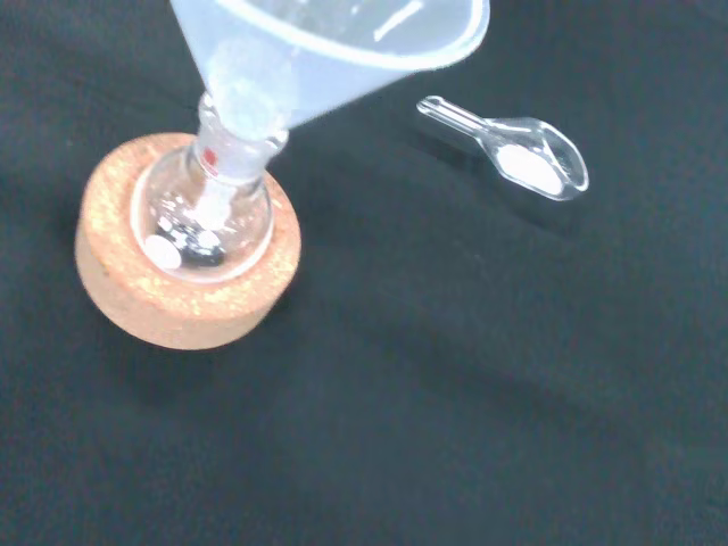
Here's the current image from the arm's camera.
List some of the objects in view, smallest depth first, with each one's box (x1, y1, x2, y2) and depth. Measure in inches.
round-bottom glass flask: [130, 93, 288, 283]; 9.3 in
clear glass scoop: [417, 97, 589, 201]; 15.4 in

